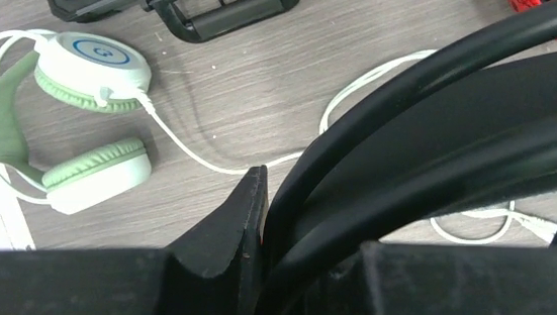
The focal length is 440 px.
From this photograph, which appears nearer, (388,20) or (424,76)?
(424,76)

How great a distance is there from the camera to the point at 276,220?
3.95 inches

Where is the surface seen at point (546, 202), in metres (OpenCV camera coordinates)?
(0.256, 0.043, 0.413)

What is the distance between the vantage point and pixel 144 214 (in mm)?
507

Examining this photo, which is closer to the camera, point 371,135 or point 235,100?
point 371,135

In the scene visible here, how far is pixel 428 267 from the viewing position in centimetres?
3.6

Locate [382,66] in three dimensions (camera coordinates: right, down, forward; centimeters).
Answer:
(9.9, -8.7, 40.9)

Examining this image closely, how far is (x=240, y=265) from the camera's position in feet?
0.257

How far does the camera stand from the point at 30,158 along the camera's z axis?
52.0 centimetres

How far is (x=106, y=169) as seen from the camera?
0.405 metres

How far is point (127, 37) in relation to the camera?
0.459 metres

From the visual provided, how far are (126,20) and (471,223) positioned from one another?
1.345ft

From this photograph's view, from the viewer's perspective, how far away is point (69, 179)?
39.9 centimetres

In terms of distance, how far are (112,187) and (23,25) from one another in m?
0.229

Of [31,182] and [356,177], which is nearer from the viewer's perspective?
[356,177]

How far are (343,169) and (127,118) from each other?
1.413 ft

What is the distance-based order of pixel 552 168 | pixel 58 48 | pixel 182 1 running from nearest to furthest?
1. pixel 552 168
2. pixel 58 48
3. pixel 182 1

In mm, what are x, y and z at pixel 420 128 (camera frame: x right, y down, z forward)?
(28, -6, 87)

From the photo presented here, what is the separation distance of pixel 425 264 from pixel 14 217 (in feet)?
2.059

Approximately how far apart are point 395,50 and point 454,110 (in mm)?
344

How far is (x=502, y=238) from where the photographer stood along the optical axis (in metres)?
0.431

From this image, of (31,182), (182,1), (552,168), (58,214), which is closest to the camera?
(552,168)

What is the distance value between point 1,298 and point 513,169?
0.066 m
